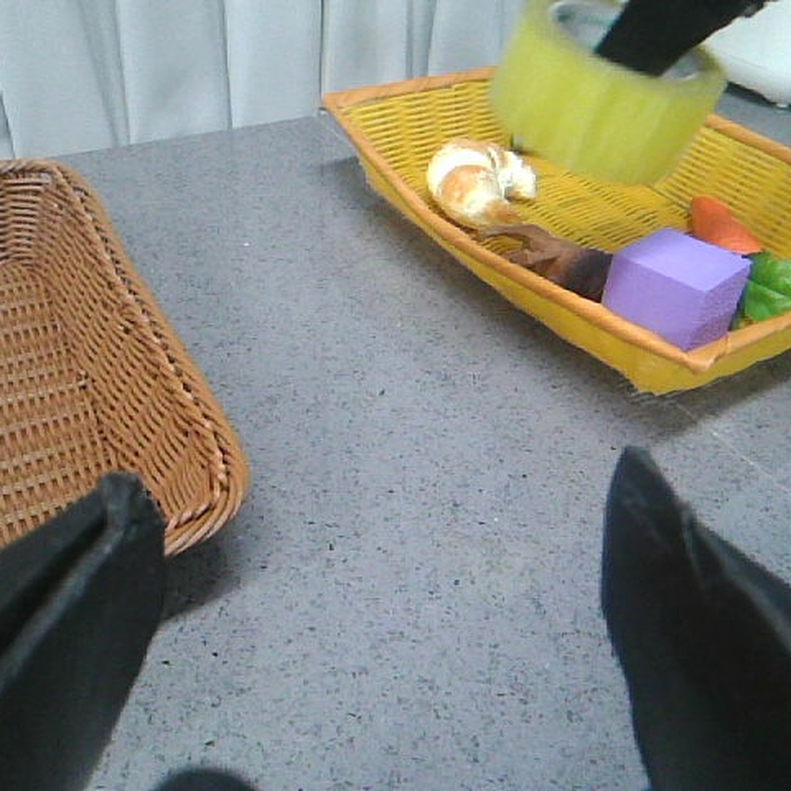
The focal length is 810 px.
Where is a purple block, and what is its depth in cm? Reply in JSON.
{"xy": [674, 285], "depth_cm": 45.5}
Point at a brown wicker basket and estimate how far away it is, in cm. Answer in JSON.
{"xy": [9, 365], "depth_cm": 45.4}
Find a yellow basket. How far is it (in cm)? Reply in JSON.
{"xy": [534, 289], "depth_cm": 47.3}
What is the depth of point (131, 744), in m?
0.31
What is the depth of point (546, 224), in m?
0.64
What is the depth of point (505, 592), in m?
0.37
